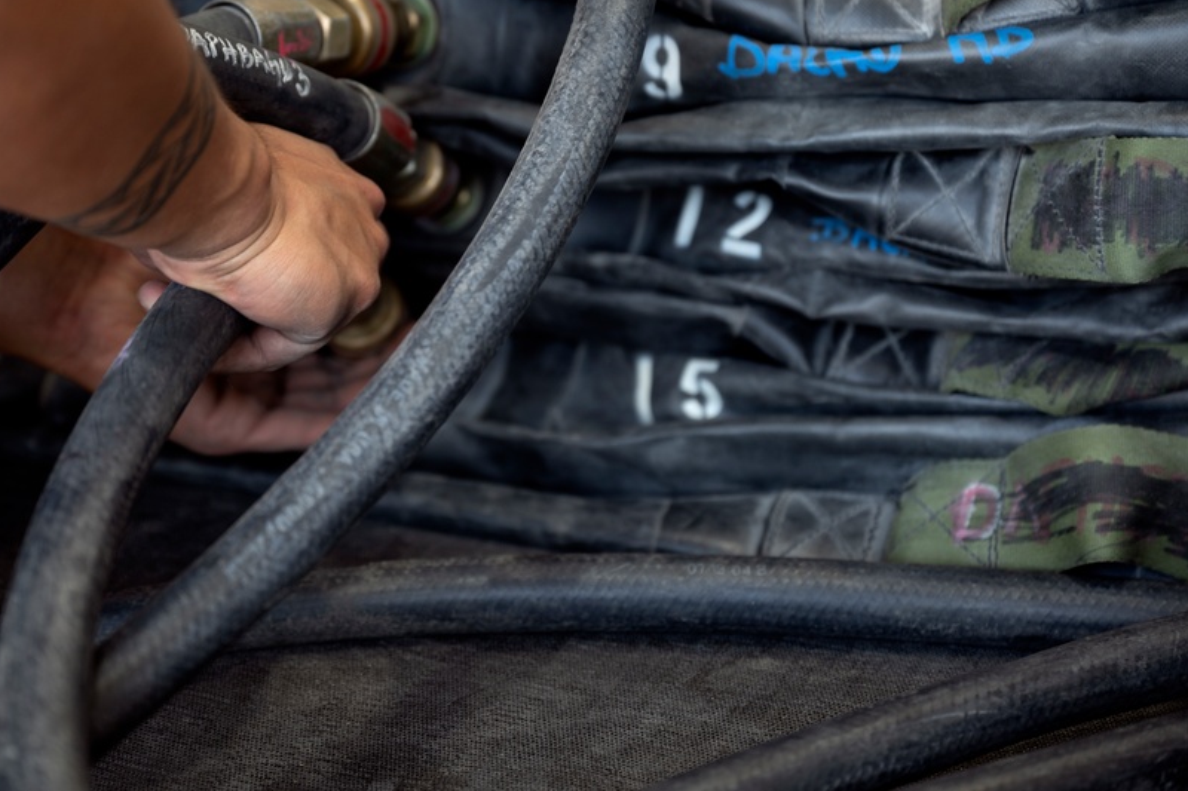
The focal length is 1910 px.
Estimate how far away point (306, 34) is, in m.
0.839
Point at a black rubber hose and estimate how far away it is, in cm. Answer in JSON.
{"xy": [447, 324], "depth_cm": 65.4}
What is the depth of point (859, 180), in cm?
86.0
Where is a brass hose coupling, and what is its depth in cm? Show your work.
Pixel: (343, 25)
Edges: (219, 5), (435, 31)
Span in pixels = √((435 - 219)² + (31 - 5)²) = 218 px
Physical span ≈ 10.1 cm
Distance = focal length · physical span / span in pixels = 1910 · 10.1 / 218 = 88.5 cm
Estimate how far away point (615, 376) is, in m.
0.977
